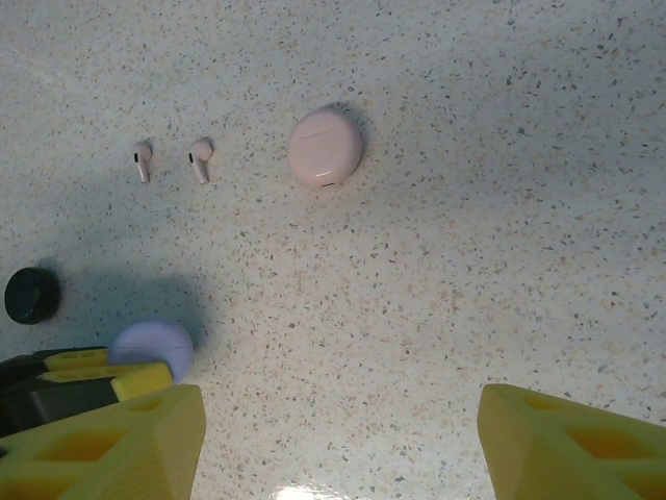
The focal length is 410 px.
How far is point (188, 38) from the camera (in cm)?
33.0
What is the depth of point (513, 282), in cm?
22.3
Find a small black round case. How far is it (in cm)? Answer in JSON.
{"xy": [31, 295], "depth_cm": 33.7}
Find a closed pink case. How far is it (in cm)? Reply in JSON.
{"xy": [325, 146], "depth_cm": 25.2}
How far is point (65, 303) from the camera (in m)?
0.347
